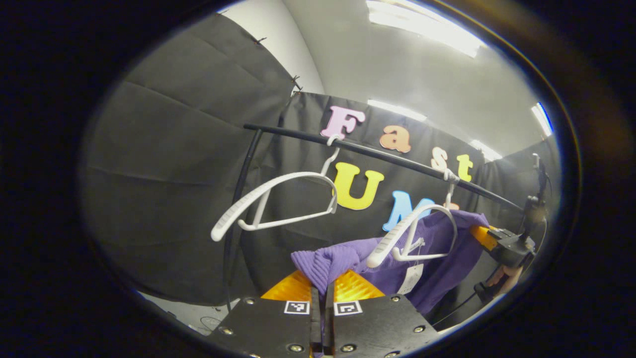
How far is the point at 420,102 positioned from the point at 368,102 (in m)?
1.244

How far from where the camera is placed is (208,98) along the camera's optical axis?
604mm

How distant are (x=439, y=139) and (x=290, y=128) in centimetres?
138.5

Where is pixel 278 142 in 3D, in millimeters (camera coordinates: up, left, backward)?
(345, 309, -1193)

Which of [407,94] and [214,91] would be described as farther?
[407,94]

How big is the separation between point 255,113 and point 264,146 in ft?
1.002

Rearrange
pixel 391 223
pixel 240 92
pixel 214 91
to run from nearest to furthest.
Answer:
pixel 214 91 < pixel 240 92 < pixel 391 223

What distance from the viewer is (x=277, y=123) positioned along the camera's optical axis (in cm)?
127.3

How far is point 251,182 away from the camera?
1077mm

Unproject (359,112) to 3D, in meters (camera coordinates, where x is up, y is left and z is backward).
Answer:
(0.706, -0.375, -1.275)

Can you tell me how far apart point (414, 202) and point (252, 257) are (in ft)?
4.346

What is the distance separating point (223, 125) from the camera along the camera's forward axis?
781 mm

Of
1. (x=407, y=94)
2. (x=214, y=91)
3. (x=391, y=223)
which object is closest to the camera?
(x=214, y=91)

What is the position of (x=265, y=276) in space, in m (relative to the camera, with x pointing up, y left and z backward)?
(-0.829, 0.404, -0.968)

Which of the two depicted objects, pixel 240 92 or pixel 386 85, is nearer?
pixel 240 92

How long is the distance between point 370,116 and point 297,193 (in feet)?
3.273

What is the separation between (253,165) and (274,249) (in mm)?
705

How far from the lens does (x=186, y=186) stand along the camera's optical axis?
63.0 centimetres

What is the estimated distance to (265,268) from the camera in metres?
0.978

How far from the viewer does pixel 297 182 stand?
1151 millimetres

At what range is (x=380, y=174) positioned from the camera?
116.1 centimetres

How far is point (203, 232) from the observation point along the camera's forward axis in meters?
0.758
